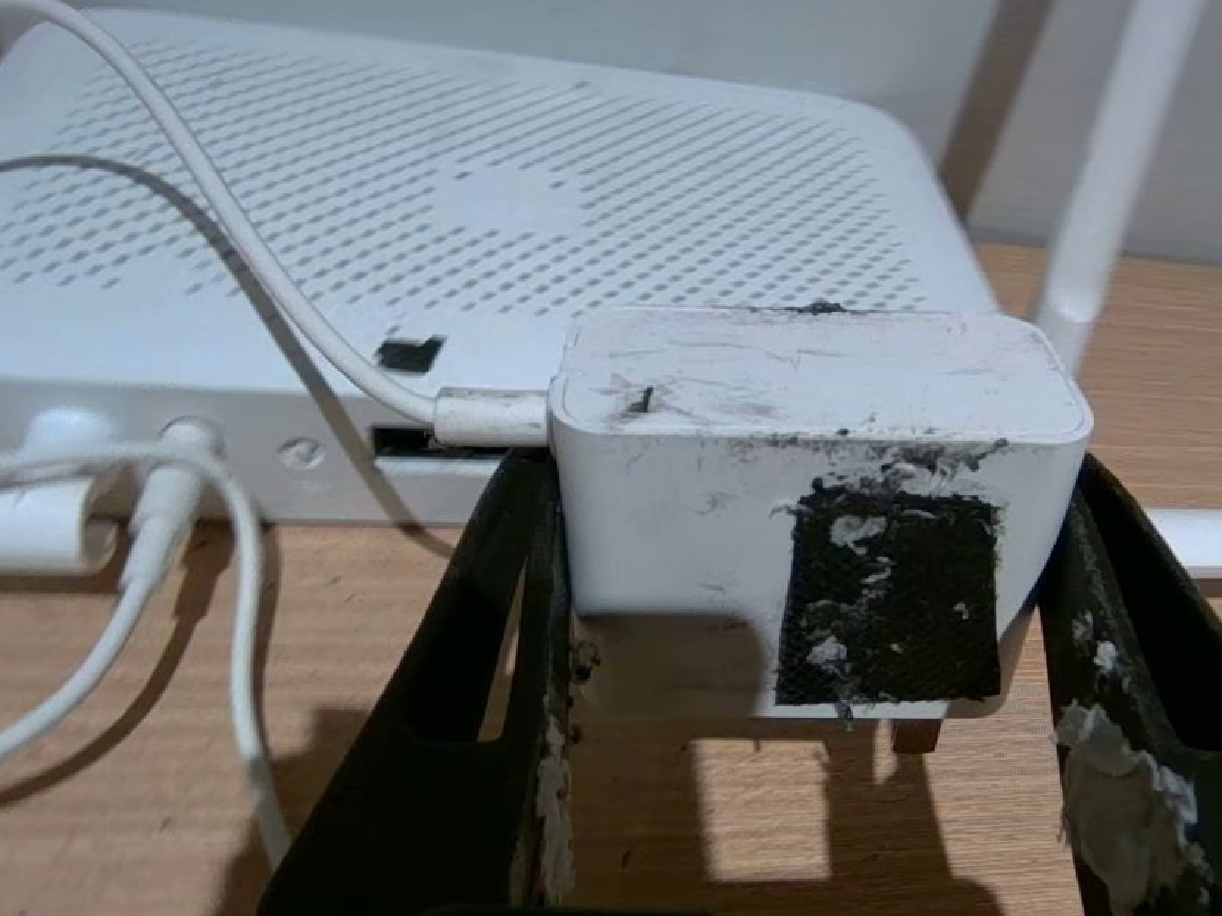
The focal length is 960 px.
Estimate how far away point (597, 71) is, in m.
0.221
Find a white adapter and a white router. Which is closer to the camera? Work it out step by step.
White adapter: pixel (818, 455), depth ≈ 9.9 cm
White router: pixel (491, 194), depth ≈ 18.4 cm
Comparison: 9.9 < 18.4
Answer: white adapter
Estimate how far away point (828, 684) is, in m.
0.118
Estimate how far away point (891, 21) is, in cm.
25.7
